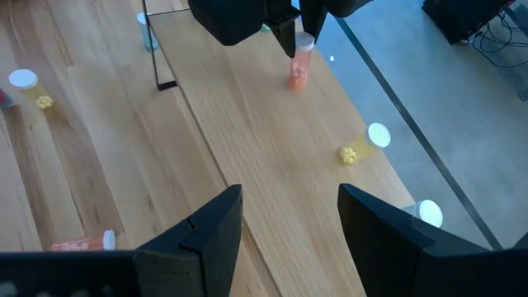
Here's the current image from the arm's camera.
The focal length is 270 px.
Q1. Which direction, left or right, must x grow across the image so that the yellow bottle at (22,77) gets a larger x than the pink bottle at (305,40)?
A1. left

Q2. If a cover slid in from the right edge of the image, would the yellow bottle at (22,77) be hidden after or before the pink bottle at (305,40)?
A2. after

